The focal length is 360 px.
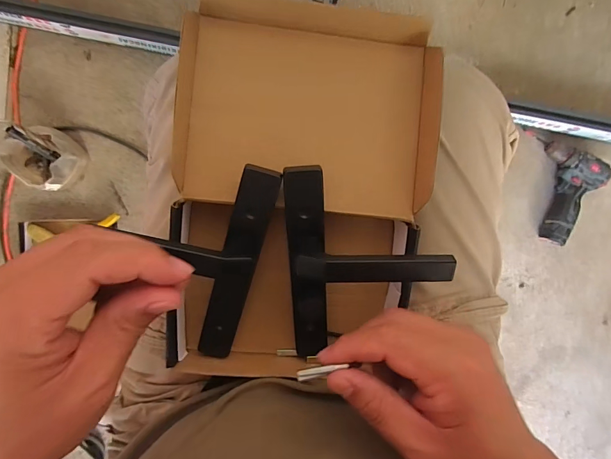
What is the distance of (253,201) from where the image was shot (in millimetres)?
273

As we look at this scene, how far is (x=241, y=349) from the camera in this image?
0.343 metres

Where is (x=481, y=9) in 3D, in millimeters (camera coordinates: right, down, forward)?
(395, -496, 826)

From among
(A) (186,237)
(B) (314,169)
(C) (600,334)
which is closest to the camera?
(B) (314,169)

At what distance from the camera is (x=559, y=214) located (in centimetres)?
81.9

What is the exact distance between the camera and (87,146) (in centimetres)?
79.9

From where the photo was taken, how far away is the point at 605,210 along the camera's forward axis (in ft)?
2.841

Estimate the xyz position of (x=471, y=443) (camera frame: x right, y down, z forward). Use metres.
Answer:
(0.094, 0.122, 0.210)

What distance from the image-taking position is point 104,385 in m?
0.179

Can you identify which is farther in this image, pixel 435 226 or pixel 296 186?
pixel 435 226

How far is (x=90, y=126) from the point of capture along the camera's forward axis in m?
0.820

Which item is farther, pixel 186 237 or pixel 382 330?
pixel 186 237

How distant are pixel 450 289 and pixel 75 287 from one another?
288 millimetres

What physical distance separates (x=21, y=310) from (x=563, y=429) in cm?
116.0

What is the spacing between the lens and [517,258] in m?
0.865

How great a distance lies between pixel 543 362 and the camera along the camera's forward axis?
898mm

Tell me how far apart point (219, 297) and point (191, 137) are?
13.2cm

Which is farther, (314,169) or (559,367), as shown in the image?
(559,367)

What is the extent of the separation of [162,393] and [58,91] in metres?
0.763

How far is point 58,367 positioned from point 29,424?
0.026 metres

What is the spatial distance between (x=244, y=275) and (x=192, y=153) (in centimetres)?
10.6

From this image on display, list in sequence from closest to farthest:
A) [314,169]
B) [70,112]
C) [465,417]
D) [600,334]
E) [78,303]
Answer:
[78,303]
[465,417]
[314,169]
[70,112]
[600,334]

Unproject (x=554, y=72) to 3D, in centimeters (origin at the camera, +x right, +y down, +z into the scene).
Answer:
(57.0, -36.0, 84.6)
